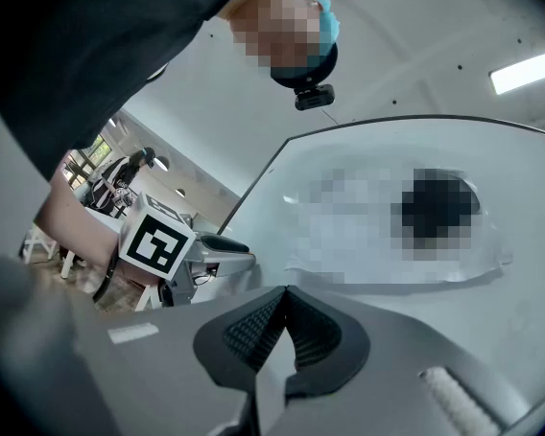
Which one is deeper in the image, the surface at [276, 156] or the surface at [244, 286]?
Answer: The surface at [276, 156]
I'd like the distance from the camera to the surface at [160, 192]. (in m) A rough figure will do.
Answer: 4.2 meters
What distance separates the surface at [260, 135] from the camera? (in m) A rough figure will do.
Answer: 3.0 meters
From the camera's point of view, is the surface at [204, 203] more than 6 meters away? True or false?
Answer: False
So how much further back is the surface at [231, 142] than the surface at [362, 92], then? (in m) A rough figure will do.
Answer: 1.4 meters
